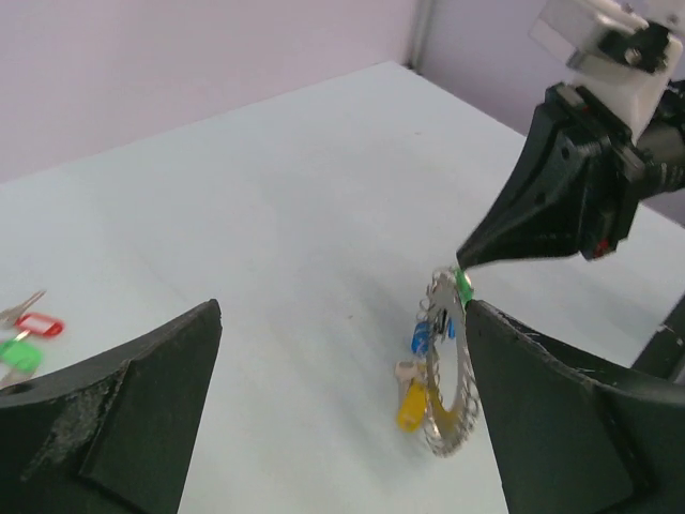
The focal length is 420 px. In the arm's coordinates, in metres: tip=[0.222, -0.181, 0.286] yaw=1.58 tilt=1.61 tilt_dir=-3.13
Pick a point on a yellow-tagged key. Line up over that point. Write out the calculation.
Yellow-tagged key: at (412, 409)
Spot straight below the gripper: (317, 496)
Gap right in the image: about 0.091 m
Gap up in the image: about 0.076 m
Image right, in the arm's axes = (cos(yaw), sin(yaw)) = (cos(1.58), sin(1.58)) = (-0.009, 1.000)
Image up, in the arm's axes = (-sin(yaw), cos(yaw)) = (-1.000, -0.009)
Move = gap right * image right + gap up * image up = 0.091 * (-0.009, 1.000) + 0.076 * (-1.000, -0.009) = (-0.077, 0.090) m
Target = tip + move = (0.222, -0.181) + (-0.077, 0.090) = (0.145, -0.091) m
Distance to move = sqrt((-0.077)^2 + 0.090^2) = 0.118 m
Lined up before the move (within 0.02 m)? 0.118 >= 0.02, so no
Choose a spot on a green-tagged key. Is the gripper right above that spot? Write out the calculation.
Green-tagged key: at (19, 356)
Spot straight below the gripper: (317, 496)
Gap right in the image: about -0.300 m
Gap up in the image: about 0.117 m
Image right, in the arm's axes = (cos(yaw), sin(yaw)) = (cos(1.58), sin(1.58)) = (-0.009, 1.000)
Image up, in the arm's axes = (-sin(yaw), cos(yaw)) = (-1.000, -0.009)
Move = gap right * image right + gap up * image up = -0.300 * (-0.009, 1.000) + 0.117 * (-1.000, -0.009) = (-0.114, -0.301) m
Target = tip + move = (0.222, -0.181) + (-0.114, -0.301) = (0.108, -0.482) m
Distance to move = sqrt((-0.114)^2 + (-0.301)^2) = 0.322 m
Lined up (within 0.02 m)? 0.322 >= 0.02, so no
